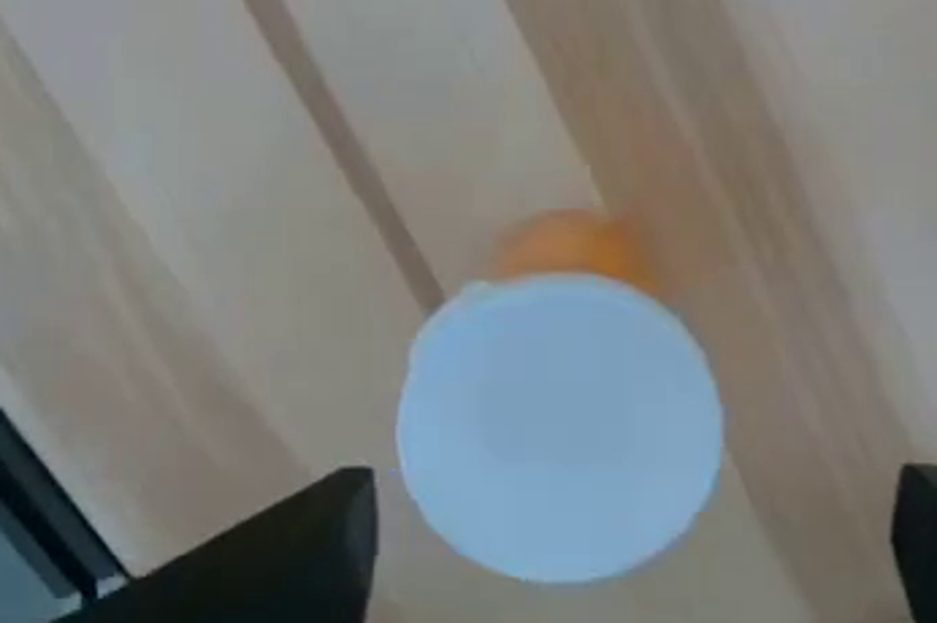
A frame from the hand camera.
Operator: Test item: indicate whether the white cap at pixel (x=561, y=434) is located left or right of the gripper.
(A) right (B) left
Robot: B
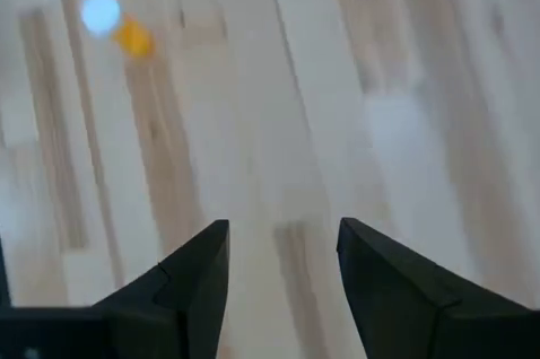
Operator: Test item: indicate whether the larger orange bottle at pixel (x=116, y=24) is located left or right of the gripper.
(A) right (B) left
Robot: B
